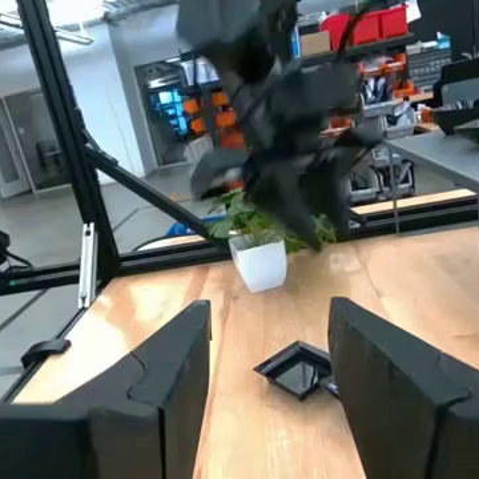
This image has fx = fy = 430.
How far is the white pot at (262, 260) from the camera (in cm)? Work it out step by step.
Physical size: about 6.4 cm
Edge pixels: (236, 266), (285, 258)
Size in the image = sqrt((285 - 236)^2 + (266 - 258)^2) = 50 px
Distance from the camera = focal length * physical size / size in the image = 430 * 6.4 / 50 = 55.0 cm
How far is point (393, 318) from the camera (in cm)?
45.7
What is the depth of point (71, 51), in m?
4.58
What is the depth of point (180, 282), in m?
0.67
